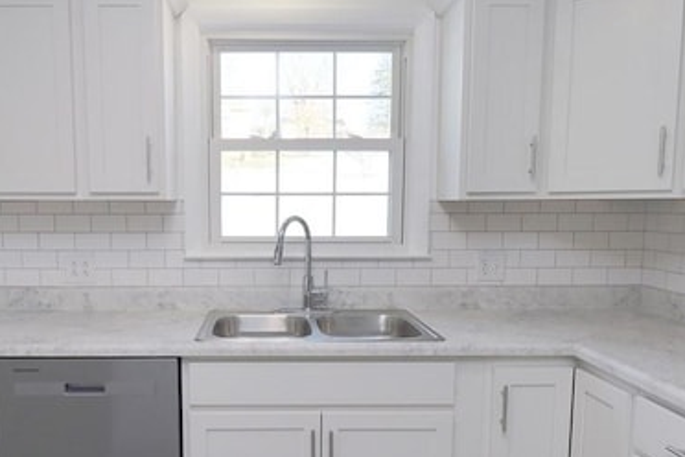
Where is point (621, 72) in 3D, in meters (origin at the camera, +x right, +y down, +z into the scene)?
(1.00, -0.56, 2.09)

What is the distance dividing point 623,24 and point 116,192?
2.00 m

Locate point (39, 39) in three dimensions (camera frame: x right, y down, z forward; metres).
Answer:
(-1.17, -0.72, 1.96)

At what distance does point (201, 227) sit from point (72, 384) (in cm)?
93

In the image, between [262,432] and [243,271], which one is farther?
[243,271]

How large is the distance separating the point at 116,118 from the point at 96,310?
0.87 m

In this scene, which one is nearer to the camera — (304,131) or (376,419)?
(376,419)

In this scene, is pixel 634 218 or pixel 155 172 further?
pixel 634 218

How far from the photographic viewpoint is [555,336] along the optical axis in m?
1.98

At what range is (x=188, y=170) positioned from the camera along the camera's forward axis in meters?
2.35

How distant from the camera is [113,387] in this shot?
1681 millimetres

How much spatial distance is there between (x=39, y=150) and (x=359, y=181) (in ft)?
4.54

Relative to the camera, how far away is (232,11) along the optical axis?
7.67 ft

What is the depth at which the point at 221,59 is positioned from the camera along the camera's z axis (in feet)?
7.98

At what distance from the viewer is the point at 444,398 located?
6.03ft

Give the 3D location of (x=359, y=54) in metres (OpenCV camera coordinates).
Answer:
(0.06, -0.80, 2.52)

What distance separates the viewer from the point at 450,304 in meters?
2.48

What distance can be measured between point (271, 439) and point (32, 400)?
0.84 metres

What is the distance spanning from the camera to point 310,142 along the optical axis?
8.10ft

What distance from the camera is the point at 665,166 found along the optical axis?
2.03 meters

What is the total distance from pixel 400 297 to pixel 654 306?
3.66ft
